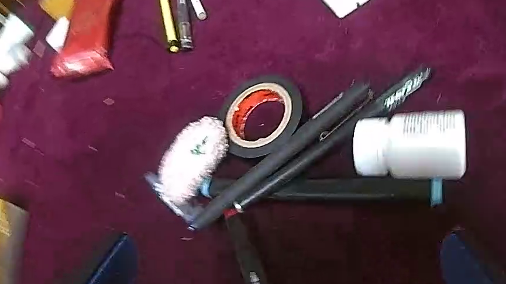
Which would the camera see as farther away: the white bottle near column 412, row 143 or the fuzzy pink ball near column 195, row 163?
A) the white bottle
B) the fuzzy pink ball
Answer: B
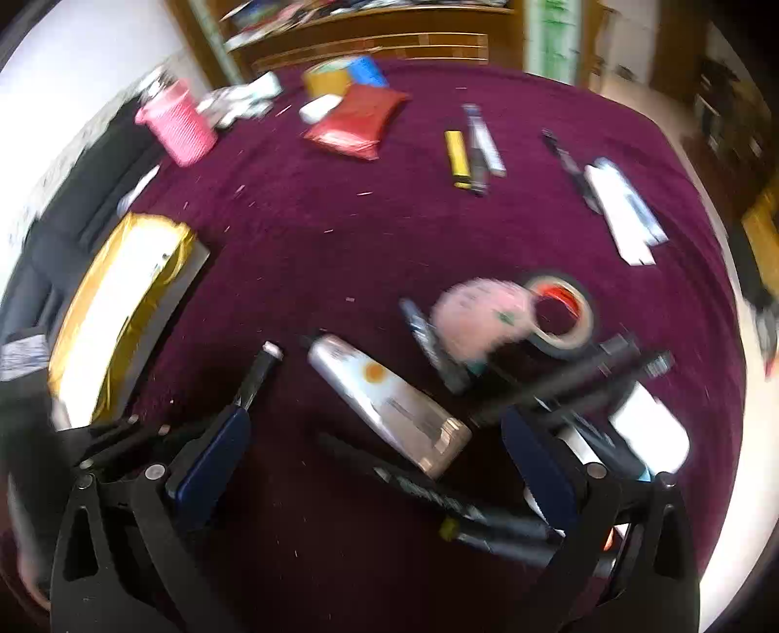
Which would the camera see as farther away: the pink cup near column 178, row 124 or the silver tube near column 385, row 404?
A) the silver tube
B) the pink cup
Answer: B
